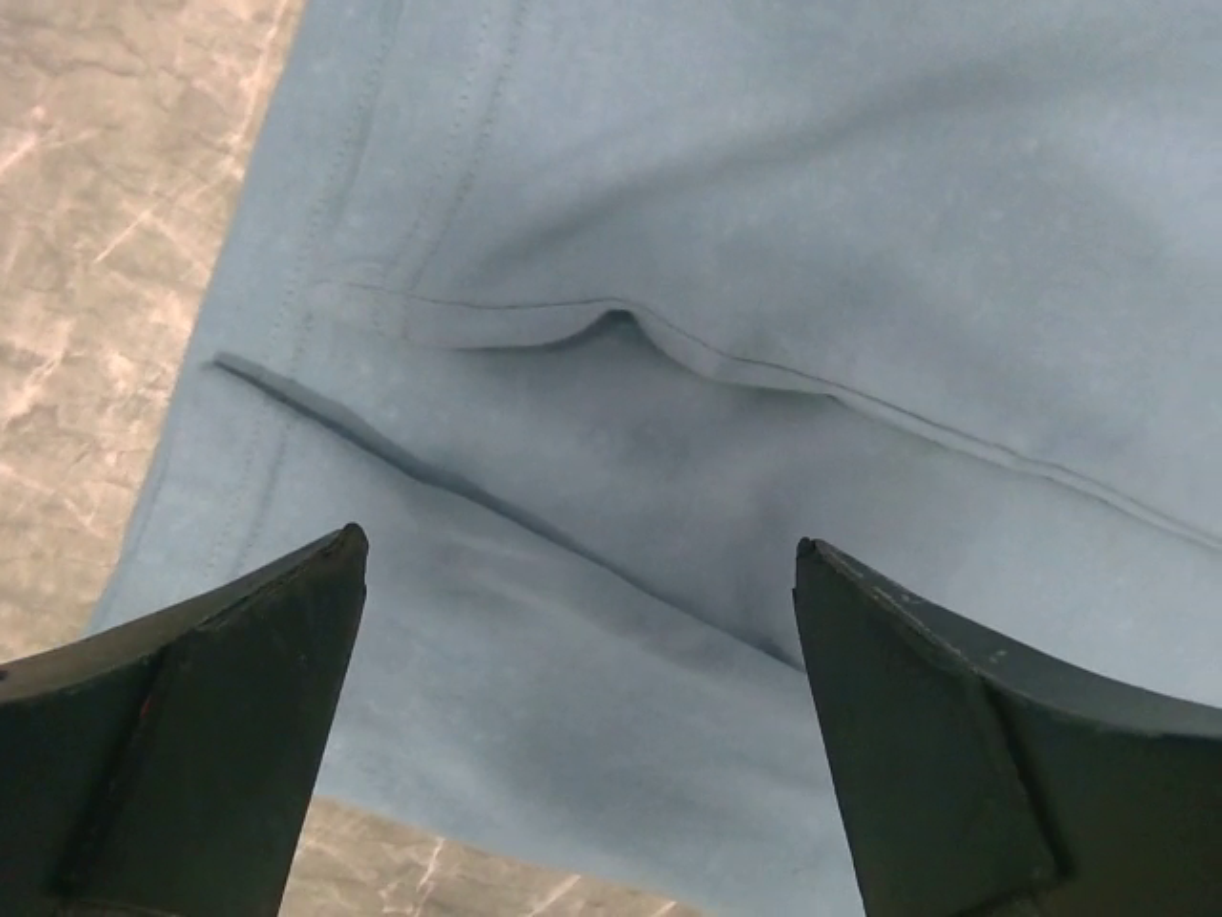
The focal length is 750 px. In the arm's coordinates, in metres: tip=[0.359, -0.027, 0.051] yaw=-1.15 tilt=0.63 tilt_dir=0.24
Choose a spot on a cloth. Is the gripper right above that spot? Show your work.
Cloth: pixel (604, 300)
Spot straight below the gripper: (565, 491)
Offset right in the image ≈ 0.009 m
Offset up in the image ≈ 0.046 m
Image right, in the arm's axes = (cos(yaw), sin(yaw)) = (cos(-1.15), sin(-1.15)) = (0.408, -0.913)
Image up, in the arm's axes = (-sin(yaw), cos(yaw)) = (0.913, 0.408)
Move = offset right * image right + offset up * image up = 0.009 * (0.408, -0.913) + 0.046 * (0.913, 0.408) = (0.046, 0.011) m
Target = tip + move = (0.359, -0.027) + (0.046, 0.011) = (0.405, -0.016) m
Length of the move = sqrt(0.046^2 + 0.011^2) = 0.047 m
Lined up (within 0.02 m)? 0.047 >= 0.02, so no
